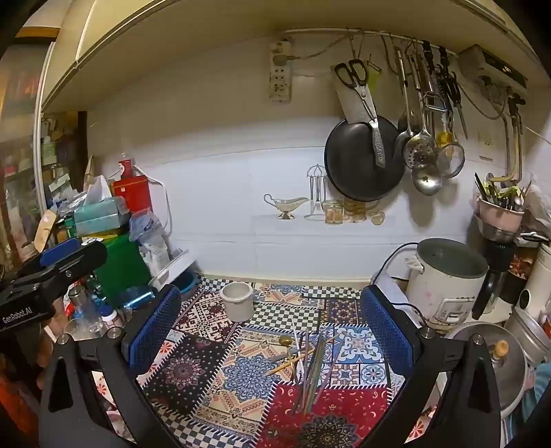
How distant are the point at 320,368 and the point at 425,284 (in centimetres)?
33.8

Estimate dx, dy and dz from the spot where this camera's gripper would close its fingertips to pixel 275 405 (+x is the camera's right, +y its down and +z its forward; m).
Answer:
(0.011, 0.324, 0.190)

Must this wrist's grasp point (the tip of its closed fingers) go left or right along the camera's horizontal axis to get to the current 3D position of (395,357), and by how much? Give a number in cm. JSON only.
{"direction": "right", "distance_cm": 5.2}

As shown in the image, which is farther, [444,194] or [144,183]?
[144,183]

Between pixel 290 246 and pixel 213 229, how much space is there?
26.8 cm

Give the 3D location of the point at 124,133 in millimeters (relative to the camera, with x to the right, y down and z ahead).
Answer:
(-601, -390, 668)

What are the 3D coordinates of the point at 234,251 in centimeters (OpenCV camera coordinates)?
(-12.5, 8.4, 73.4)

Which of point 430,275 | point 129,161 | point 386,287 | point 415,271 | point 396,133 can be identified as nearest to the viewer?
point 430,275

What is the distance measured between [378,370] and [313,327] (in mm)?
225

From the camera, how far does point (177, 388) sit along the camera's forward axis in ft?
1.14

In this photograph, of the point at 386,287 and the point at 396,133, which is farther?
the point at 386,287

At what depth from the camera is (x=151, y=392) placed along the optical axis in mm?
319

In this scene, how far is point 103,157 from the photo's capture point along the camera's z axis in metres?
0.73

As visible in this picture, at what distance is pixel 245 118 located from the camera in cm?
57.3

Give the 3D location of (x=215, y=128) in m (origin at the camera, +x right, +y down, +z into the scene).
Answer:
(-0.170, -0.311, 0.600)

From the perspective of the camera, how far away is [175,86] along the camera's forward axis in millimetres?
569

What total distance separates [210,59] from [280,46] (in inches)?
9.49

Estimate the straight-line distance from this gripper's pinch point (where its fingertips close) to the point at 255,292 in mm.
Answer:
616

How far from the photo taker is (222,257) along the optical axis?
75.3cm

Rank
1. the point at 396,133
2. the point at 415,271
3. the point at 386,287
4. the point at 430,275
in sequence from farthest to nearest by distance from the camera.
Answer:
the point at 386,287
the point at 415,271
the point at 396,133
the point at 430,275

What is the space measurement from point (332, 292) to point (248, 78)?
731 millimetres

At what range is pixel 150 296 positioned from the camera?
58.1 centimetres

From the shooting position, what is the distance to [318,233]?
0.65 metres

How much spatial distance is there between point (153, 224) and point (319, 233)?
1.820ft

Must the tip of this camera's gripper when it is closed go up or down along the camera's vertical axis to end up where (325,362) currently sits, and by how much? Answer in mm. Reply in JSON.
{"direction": "down", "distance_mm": 282}

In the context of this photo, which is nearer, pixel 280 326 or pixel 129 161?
pixel 280 326

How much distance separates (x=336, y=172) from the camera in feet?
1.68
